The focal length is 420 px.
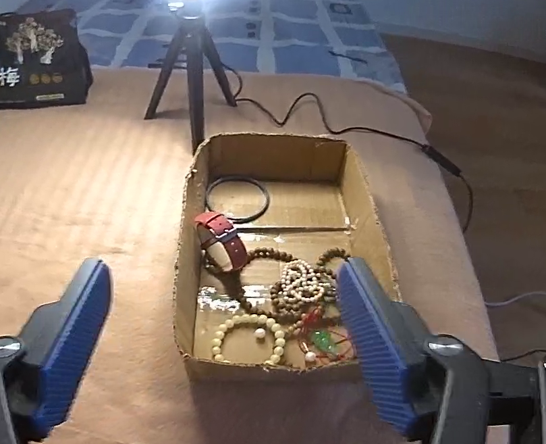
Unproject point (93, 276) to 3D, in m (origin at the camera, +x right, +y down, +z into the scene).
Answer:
(-0.046, 0.015, 0.101)

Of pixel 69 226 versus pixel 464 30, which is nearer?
pixel 69 226

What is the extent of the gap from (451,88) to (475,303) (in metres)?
1.220

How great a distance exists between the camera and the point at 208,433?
0.299m

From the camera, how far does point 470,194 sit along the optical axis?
3.266 ft

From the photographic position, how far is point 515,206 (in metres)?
0.988

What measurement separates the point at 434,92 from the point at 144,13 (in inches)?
39.89

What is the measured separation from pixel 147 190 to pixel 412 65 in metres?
1.342

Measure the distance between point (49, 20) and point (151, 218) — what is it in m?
0.345

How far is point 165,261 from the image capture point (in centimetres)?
40.6

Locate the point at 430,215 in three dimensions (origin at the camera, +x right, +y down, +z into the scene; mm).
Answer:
(196, -3, 492)

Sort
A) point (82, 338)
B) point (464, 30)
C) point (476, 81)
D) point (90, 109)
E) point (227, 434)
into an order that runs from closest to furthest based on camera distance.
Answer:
point (82, 338) → point (227, 434) → point (90, 109) → point (476, 81) → point (464, 30)

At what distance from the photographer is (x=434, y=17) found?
5.279 ft

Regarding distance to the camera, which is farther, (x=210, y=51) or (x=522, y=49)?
(x=522, y=49)

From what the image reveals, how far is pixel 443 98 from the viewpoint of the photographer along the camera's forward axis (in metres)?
1.332

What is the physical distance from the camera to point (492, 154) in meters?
1.137

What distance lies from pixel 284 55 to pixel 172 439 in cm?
68.4

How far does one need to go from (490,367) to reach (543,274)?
0.971 meters

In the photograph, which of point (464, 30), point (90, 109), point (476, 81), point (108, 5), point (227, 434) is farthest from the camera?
point (464, 30)

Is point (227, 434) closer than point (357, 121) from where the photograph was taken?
Yes

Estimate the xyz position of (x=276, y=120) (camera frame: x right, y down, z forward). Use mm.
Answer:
(6, -144, 583)

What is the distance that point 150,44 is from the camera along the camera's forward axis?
762 mm

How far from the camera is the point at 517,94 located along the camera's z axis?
141.6cm
